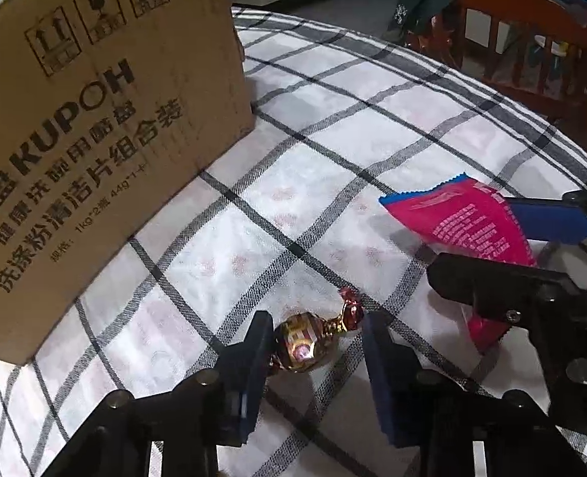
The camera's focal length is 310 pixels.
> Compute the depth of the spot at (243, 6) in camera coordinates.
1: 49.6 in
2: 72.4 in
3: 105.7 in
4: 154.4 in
2: 72.4 in
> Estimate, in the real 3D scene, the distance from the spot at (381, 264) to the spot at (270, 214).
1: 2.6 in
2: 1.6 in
1: 2.6 in
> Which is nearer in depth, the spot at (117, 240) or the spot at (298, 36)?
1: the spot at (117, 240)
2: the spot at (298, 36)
1: the spot at (117, 240)
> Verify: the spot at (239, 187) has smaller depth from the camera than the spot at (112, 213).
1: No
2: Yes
1: No
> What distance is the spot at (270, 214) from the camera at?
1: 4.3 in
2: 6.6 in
2: 6.6 in
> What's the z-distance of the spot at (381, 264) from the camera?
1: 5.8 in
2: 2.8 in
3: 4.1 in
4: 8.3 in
1: 5.8 in
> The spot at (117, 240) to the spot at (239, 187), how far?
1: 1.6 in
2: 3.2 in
2: 3.2 in
